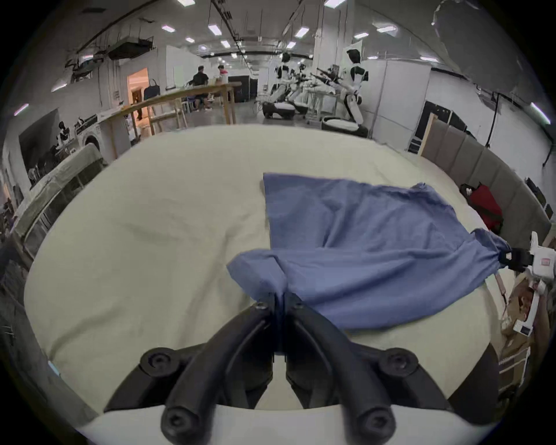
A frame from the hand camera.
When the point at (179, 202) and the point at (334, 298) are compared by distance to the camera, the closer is the point at (334, 298).
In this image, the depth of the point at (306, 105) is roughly three hundred seventy-two centimetres.
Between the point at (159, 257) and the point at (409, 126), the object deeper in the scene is the point at (409, 126).
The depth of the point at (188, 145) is fifty-seven centimetres.
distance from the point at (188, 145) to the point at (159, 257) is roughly fifty-six centimetres
